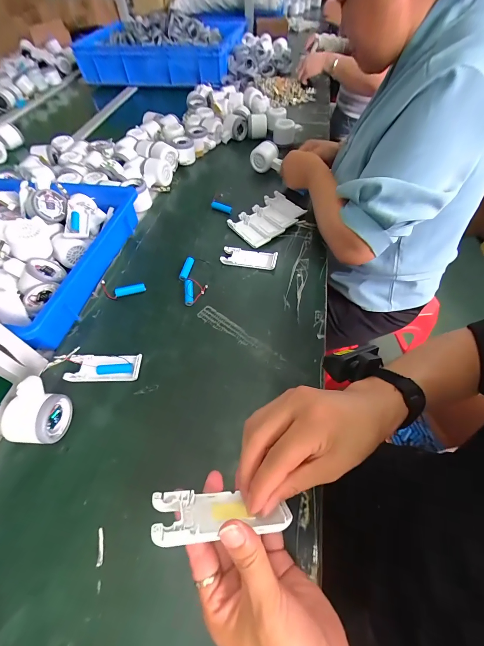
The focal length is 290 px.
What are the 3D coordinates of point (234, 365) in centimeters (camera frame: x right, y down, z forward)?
(-1.1, 6.3, 42.4)

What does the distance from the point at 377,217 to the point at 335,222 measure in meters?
0.070

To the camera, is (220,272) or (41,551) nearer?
(41,551)

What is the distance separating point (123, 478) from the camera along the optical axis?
34.4 cm

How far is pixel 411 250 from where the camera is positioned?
1.818 ft

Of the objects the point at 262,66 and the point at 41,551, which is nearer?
the point at 41,551

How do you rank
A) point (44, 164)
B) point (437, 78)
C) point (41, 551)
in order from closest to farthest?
1. point (41, 551)
2. point (437, 78)
3. point (44, 164)

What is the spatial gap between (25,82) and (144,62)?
511 mm

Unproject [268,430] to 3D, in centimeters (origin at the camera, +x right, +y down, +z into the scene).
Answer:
(2.1, 8.5, 22.5)

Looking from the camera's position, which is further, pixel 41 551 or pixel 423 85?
pixel 423 85

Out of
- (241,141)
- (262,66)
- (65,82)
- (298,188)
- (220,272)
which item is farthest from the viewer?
(65,82)

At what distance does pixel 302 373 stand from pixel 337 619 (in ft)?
0.815

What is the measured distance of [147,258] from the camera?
576 mm

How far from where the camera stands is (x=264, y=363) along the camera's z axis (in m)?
0.422

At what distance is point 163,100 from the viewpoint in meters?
1.173

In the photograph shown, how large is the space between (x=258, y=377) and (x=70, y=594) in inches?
11.90

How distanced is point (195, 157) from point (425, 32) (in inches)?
22.21

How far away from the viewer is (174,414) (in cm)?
38.7

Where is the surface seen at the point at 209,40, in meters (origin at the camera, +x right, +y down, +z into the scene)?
(-0.142, -1.241, 1.253)

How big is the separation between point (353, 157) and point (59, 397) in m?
0.629

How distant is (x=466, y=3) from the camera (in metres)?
0.379

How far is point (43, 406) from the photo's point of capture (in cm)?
35.1

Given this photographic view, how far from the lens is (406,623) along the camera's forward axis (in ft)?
1.023
